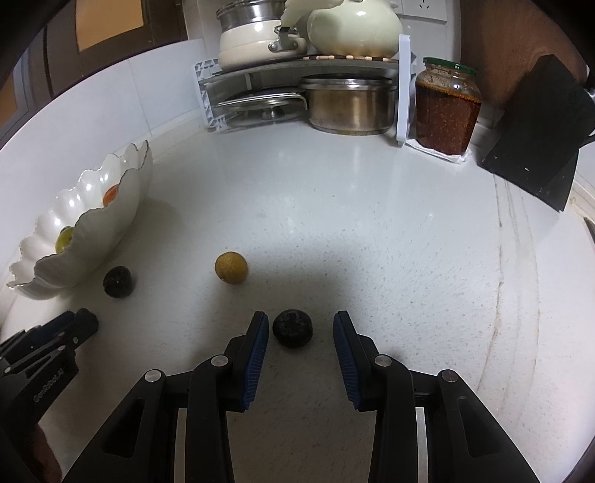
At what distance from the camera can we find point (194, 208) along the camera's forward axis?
0.230 m

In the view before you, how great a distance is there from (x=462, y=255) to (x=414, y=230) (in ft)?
0.152

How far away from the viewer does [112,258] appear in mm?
193

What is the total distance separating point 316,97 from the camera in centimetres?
30.9

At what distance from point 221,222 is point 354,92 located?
261 mm

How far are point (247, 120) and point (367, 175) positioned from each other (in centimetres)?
37.6

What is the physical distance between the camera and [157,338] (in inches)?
5.00

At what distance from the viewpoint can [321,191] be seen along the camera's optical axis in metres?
0.224

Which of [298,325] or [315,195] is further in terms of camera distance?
[315,195]

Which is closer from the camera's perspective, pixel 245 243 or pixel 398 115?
pixel 245 243

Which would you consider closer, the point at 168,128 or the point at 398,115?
the point at 398,115

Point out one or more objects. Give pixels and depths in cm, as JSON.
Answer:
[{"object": "pot rack", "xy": [305, 70], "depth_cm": 44.3}, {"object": "counter", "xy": [372, 230], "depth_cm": 17.8}]

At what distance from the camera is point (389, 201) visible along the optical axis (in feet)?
0.667

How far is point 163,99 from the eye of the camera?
363 mm

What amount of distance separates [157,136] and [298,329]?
1.610ft

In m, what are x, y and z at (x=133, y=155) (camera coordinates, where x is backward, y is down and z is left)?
(-0.269, -0.136, 0.250)

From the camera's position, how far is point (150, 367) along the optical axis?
0.364 ft

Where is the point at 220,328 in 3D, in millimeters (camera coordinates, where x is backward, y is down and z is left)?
(-130, 54, 48)
